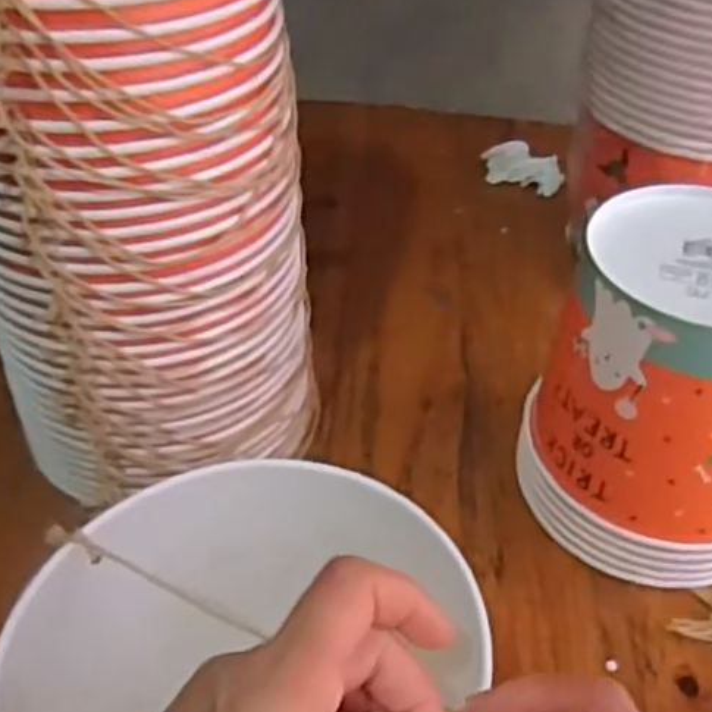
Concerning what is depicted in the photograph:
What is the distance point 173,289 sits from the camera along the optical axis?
43.6 cm

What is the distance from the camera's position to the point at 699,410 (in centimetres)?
42.4

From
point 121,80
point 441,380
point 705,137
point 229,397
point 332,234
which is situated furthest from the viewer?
point 332,234

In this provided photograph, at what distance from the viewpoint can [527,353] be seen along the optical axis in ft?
2.073

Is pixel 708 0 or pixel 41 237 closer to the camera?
pixel 41 237

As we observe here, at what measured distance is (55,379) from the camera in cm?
46.8

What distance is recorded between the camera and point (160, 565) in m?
0.367

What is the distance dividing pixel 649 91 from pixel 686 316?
235mm

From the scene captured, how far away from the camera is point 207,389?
487 mm

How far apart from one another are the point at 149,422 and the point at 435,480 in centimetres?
17.5

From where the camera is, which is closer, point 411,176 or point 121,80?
point 121,80

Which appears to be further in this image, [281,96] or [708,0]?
[708,0]

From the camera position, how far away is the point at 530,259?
713mm

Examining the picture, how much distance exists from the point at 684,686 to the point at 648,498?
0.303ft

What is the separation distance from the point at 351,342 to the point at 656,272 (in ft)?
0.854

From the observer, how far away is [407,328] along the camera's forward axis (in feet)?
2.178

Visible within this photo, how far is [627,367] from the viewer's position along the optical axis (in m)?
0.432

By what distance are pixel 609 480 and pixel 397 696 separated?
0.220 m

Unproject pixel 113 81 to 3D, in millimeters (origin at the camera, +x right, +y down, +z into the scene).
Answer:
(-94, -108, 367)

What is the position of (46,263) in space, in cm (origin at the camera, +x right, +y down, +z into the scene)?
(-13.4, -4.1, 41.6)

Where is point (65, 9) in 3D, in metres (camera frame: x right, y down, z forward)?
(-0.107, -0.129, 0.349)

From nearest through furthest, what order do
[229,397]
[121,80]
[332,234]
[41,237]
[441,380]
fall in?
[121,80] → [41,237] → [229,397] → [441,380] → [332,234]

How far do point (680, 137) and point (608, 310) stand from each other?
214mm
